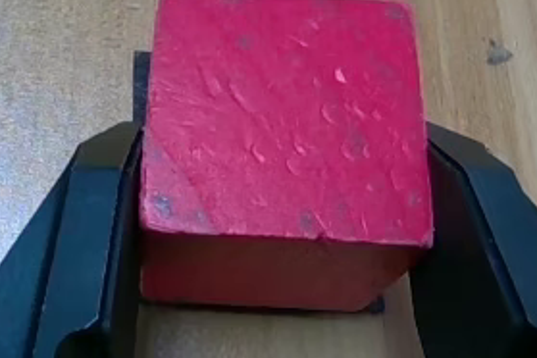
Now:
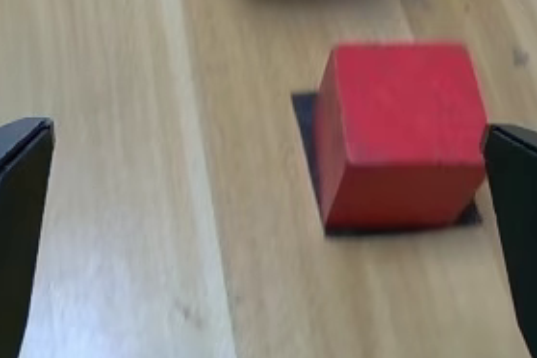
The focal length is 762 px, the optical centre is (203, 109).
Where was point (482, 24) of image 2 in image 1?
out of view
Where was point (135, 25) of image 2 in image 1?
out of view
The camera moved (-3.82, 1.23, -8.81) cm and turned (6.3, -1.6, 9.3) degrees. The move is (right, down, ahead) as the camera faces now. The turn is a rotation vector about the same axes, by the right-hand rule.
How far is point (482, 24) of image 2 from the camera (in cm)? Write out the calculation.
In image 1: out of view, so can't triangulate
Estimated depth ≈ 26.7 cm
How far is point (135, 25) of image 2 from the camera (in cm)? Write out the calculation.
In image 1: out of view, so can't triangulate
Estimated depth ≈ 25.9 cm
